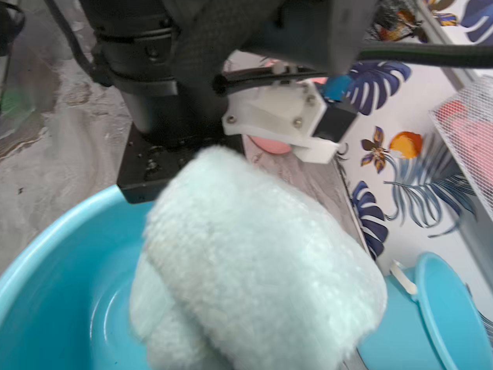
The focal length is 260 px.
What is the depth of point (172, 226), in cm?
7.5
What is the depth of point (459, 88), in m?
0.601
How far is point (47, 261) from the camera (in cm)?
14.6
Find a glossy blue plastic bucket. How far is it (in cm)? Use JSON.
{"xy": [429, 349], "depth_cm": 40.2}
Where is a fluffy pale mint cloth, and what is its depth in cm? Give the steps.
Position in the image: (257, 282)
Endpoints: (145, 232), (350, 353)
Size in the image = √((350 − 145)² + (353 − 232)²) = 238 px
True size ≈ 6.3 cm
Depth = focal length × true size ÷ size in the image = 260 × 6.3 ÷ 238 = 6.9 cm
